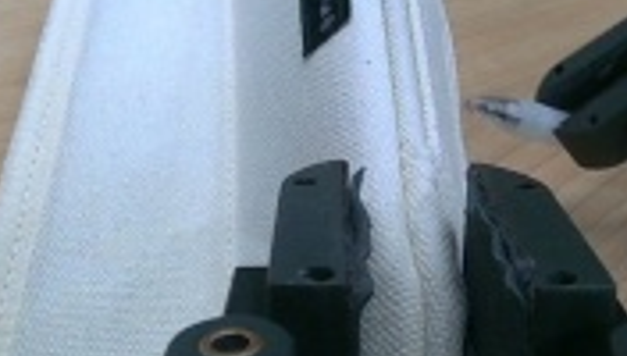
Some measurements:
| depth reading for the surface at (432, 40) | 166 mm |
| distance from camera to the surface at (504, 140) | 277 mm |
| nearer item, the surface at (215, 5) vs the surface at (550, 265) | The surface at (550, 265) |
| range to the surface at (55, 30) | 239 mm |
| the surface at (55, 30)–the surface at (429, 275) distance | 171 mm |
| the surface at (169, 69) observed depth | 229 mm |
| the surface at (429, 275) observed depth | 107 mm |
